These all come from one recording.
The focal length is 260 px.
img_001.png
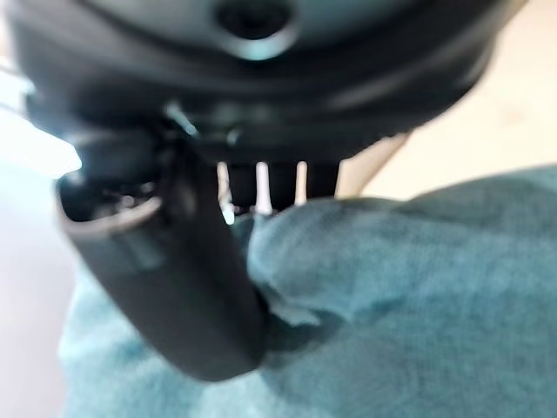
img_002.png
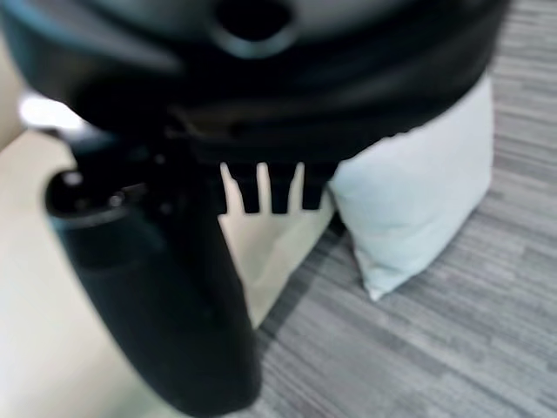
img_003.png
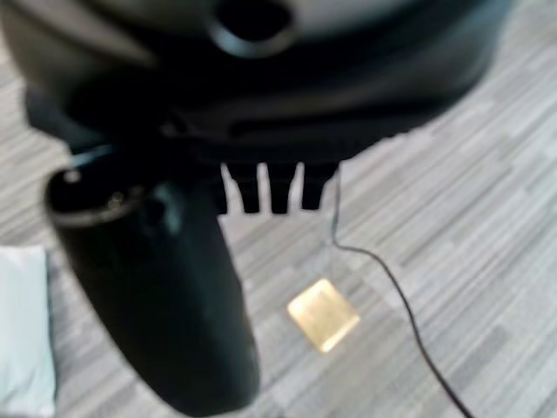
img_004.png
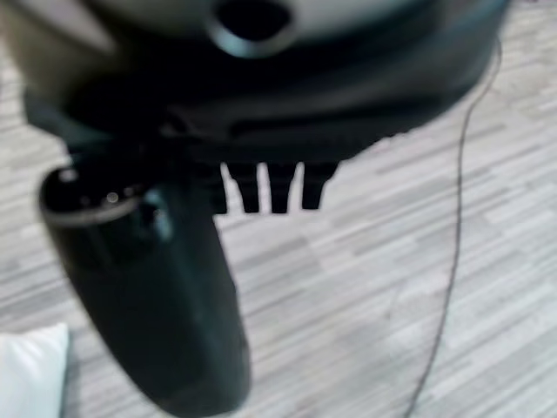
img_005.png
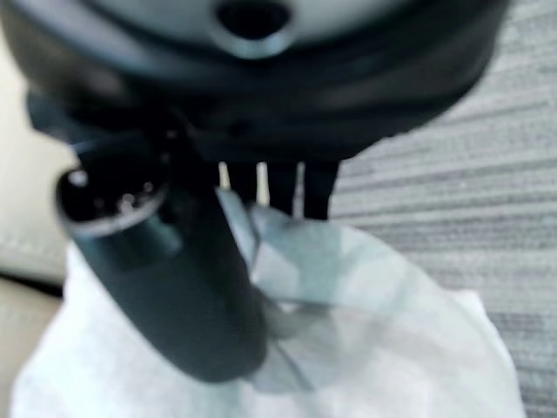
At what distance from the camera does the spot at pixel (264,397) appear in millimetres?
108 millimeters
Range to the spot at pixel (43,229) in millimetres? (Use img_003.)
794 millimeters
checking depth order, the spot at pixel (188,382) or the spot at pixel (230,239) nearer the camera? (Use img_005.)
the spot at pixel (230,239)
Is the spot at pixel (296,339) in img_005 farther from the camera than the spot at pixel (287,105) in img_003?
yes
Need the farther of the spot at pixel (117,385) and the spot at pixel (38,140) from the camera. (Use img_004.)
the spot at pixel (38,140)
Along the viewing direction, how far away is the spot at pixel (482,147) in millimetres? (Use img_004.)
863 millimeters
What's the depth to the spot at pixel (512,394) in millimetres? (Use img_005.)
128 millimeters
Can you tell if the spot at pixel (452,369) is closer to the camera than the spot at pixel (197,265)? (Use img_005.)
no
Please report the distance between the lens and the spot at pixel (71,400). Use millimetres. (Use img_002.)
261 millimeters
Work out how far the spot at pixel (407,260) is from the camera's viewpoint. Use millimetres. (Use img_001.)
75 millimeters
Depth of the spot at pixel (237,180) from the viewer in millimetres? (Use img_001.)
137 millimeters
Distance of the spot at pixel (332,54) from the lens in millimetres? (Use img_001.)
45 millimeters
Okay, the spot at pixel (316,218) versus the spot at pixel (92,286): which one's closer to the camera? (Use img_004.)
the spot at pixel (92,286)
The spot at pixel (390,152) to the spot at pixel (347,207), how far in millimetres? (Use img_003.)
251 millimeters
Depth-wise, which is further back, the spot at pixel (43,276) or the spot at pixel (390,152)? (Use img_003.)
the spot at pixel (390,152)
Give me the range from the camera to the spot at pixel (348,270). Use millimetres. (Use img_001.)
78 millimeters
